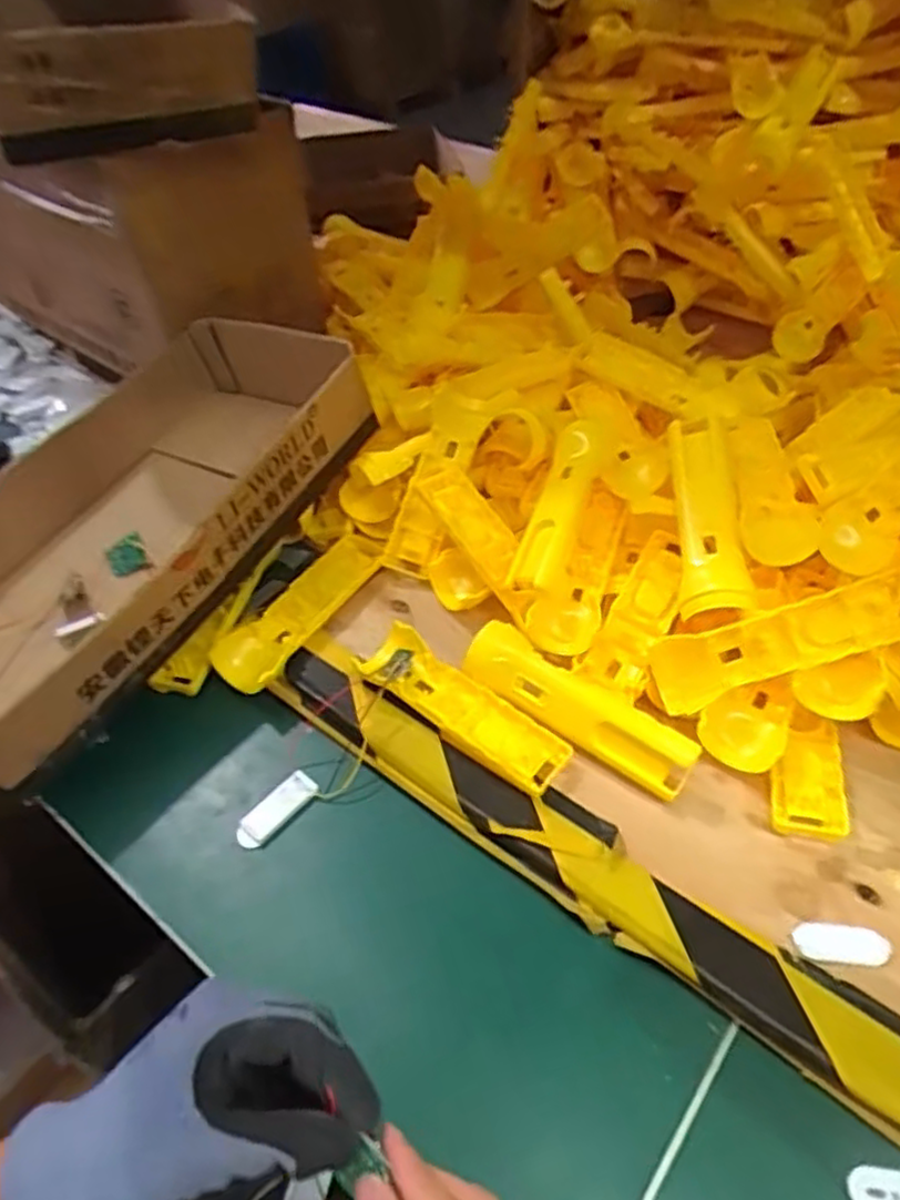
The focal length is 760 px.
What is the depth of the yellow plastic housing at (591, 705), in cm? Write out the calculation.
Opposite edges: (472, 643), (686, 777)
True size ≈ 16.8 cm
Size in the image = √((686 - 472)² + (777 - 643)²) = 252 px
Distance from the camera = focal length × true size / size in the image = 760 × 16.8 / 252 = 50.7 cm
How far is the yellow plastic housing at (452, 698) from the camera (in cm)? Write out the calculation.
Opposite edges: (378, 648), (553, 777)
True size ≈ 15.1 cm
Size in the image = √((553 - 378)² + (777 - 648)²) = 217 px
Distance from the camera = focal length × true size / size in the image = 760 × 15.1 / 217 = 52.9 cm
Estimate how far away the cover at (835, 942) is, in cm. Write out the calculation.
Opposite edges: (791, 941), (892, 949)
True size ≈ 5.6 cm
Size in the image = √((892 - 791)² + (949 - 941)²) = 101 px
Distance from the camera = focal length × true size / size in the image = 760 × 5.6 / 101 = 42.1 cm
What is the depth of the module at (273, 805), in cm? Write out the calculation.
Opposite edges: (239, 844), (311, 779)
True size ≈ 6.4 cm
Size in the image = √((311 - 239)² + (844 - 779)²) = 97 px
Distance from the camera = focal length × true size / size in the image = 760 × 6.4 / 97 = 50.1 cm
